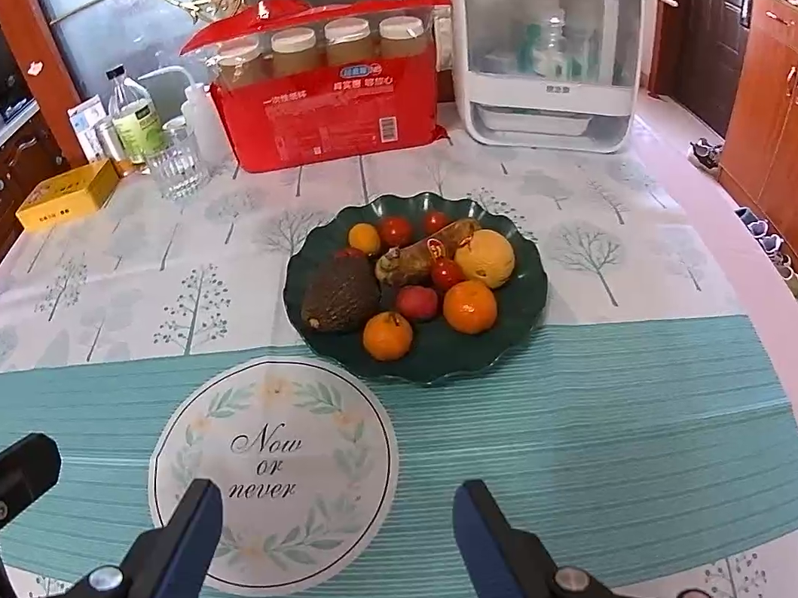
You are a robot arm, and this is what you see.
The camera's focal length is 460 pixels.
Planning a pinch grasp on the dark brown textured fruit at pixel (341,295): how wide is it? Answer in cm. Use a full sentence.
Width-wise, the dark brown textured fruit at pixel (341,295) comes in at 6.2 centimetres.
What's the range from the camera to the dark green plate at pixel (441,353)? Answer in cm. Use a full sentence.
From where the picture was taken, the dark green plate at pixel (441,353) is about 37.1 centimetres away.
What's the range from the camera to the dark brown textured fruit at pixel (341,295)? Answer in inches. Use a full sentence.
The camera sees the dark brown textured fruit at pixel (341,295) at a depth of 14.4 inches.
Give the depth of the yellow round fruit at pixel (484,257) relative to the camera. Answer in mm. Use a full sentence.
Seen from the camera, the yellow round fruit at pixel (484,257) lies at a depth of 376 millimetres.
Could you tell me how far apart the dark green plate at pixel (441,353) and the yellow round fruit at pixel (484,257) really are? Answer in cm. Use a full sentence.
From the dark green plate at pixel (441,353) to the yellow round fruit at pixel (484,257) it is 9.3 centimetres.
